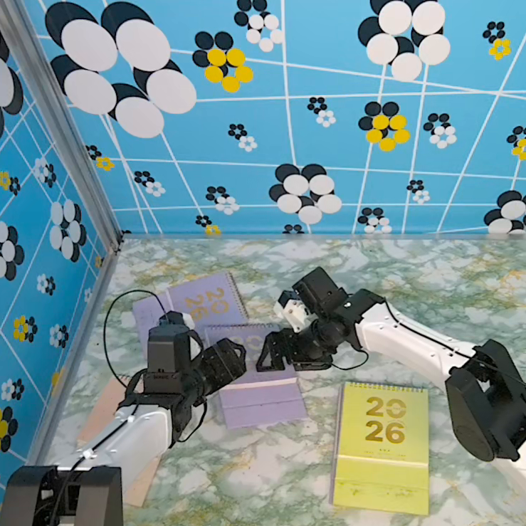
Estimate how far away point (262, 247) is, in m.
1.21
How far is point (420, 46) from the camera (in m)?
0.93
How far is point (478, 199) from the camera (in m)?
1.19
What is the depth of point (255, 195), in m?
1.19
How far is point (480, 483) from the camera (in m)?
0.87
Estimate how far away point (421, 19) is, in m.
0.89
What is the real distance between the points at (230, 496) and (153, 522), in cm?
12.5
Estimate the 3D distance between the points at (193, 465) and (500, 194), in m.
0.85
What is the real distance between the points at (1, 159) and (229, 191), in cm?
43.9
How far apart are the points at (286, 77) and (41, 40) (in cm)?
42.7
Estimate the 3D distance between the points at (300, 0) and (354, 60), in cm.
13.9
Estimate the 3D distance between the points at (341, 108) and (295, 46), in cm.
14.9
